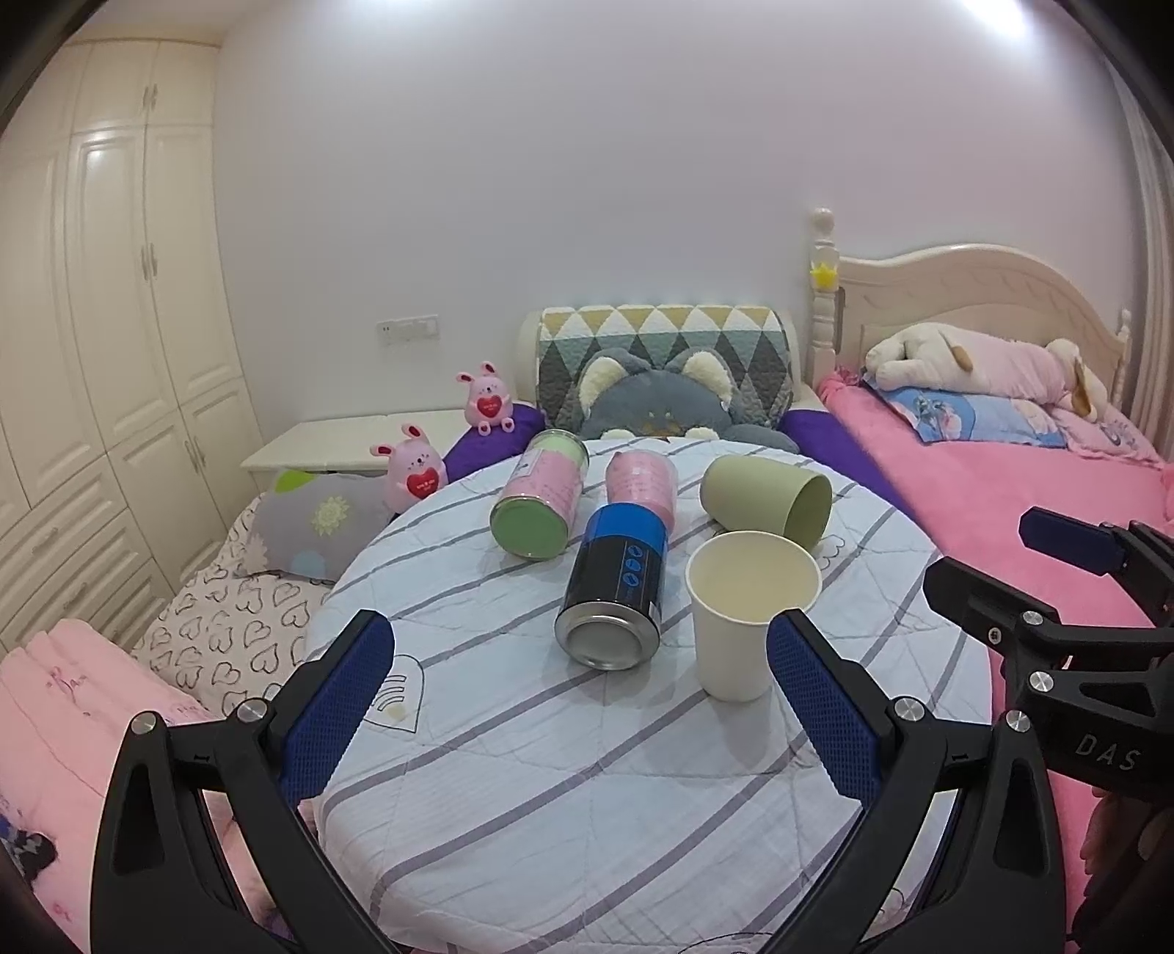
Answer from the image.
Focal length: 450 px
### If the pink-green can at 540,492 had been mistakenly moved to exactly where the pale green cup is, which way would it need to go back in the image, right or left?
Left

### Suppose an object were set at the exact midpoint of the pink-green can at 540,492 and the pale green cup. Would it show up right of the pink-green can at 540,492 in the image?
Yes

